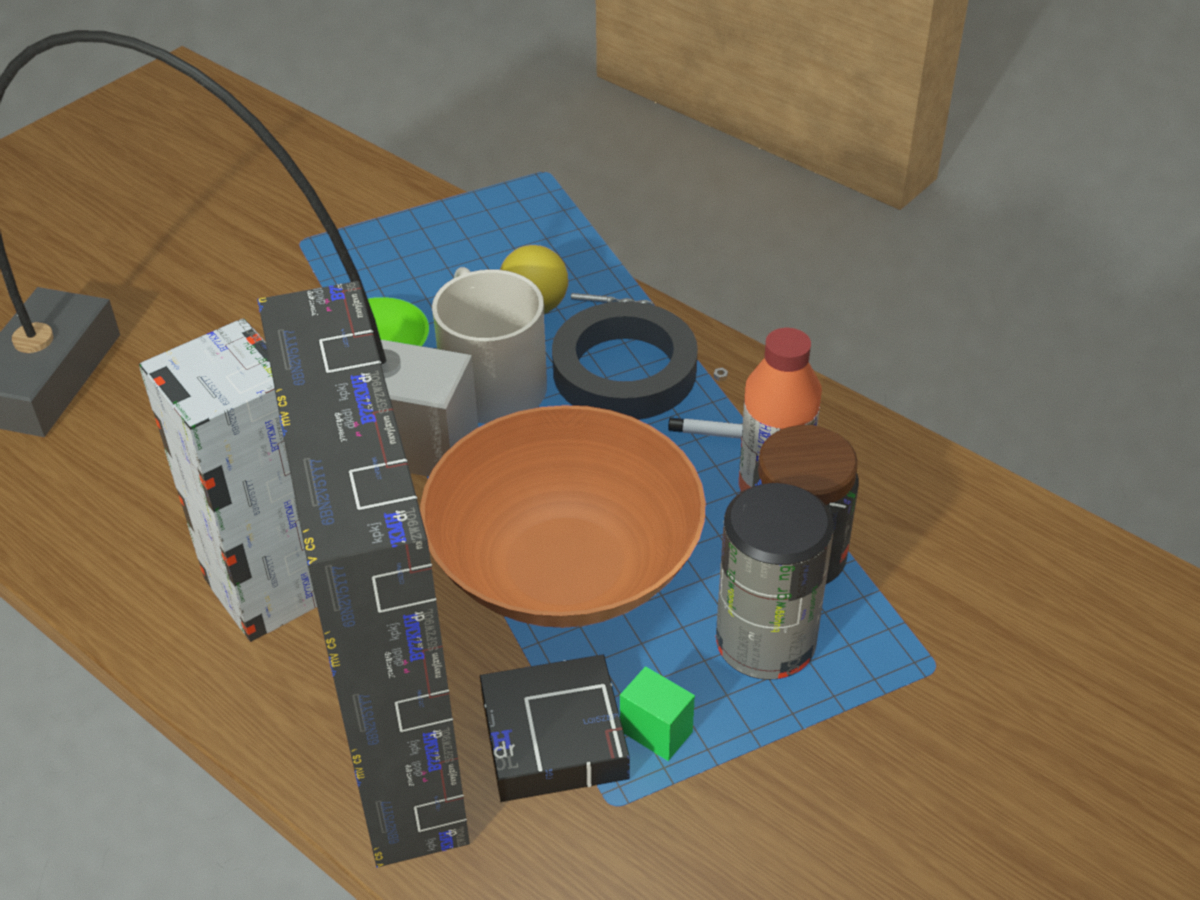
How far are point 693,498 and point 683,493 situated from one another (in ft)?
0.051

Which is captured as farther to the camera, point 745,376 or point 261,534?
point 745,376

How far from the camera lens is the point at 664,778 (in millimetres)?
927

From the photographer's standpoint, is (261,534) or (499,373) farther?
(499,373)

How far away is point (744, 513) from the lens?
91.5 centimetres

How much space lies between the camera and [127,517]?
1.086 meters

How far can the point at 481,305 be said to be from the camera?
3.824ft

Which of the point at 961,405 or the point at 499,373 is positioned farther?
the point at 961,405

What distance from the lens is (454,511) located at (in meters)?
1.040

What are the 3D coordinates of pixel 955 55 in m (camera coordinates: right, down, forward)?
(0.570, -0.633, 2.432)

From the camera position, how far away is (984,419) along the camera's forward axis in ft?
7.207

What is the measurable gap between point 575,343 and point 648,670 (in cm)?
32.9

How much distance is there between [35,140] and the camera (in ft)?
4.679

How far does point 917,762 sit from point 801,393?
0.251m

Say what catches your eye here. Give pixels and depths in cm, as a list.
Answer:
- bowl (563, 514): 107.5 cm
- box (554, 728): 92.2 cm

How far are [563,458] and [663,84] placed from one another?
5.921 feet

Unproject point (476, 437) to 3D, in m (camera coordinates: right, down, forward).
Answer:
(-0.086, -0.009, 1.055)

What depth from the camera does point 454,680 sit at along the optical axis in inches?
38.65
